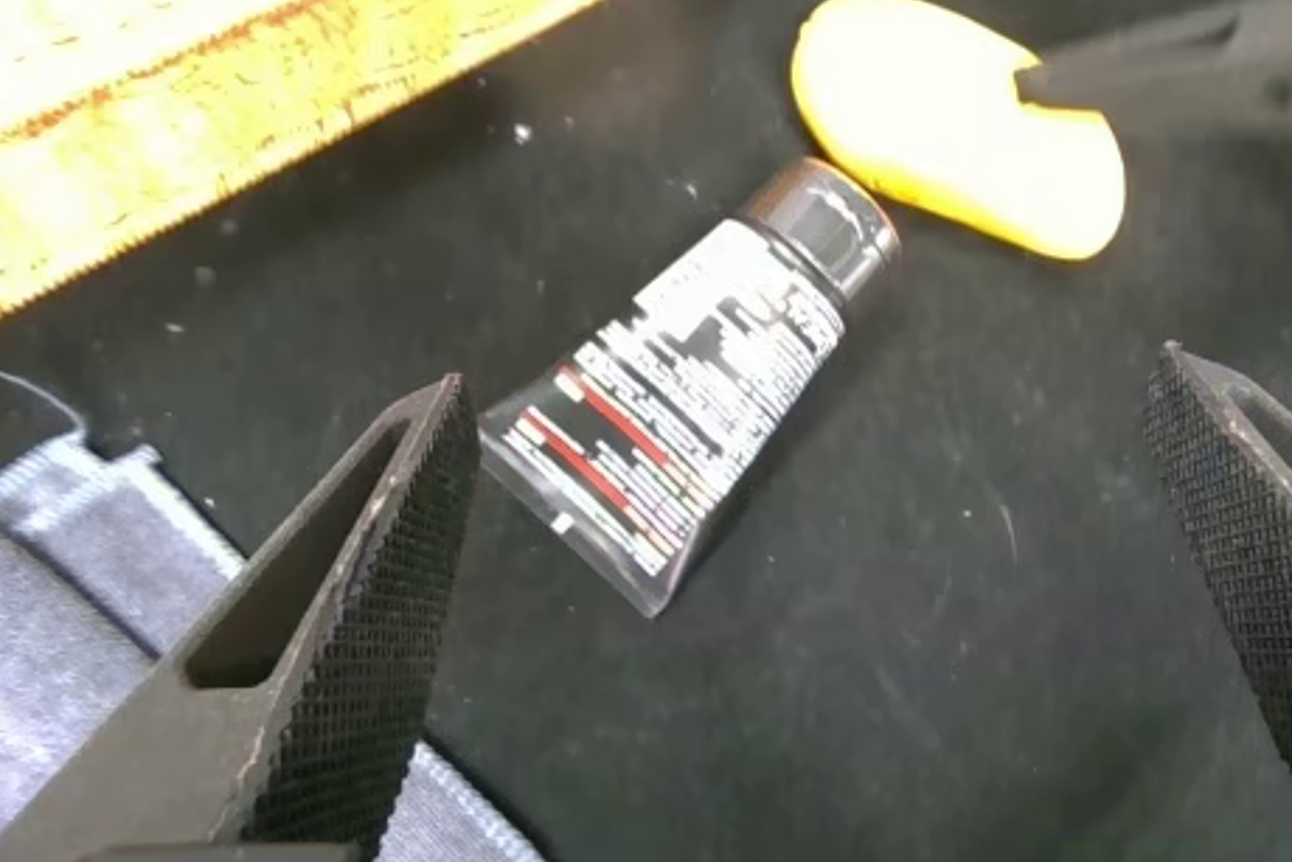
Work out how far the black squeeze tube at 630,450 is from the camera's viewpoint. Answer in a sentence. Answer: It's about 0.255 m away.
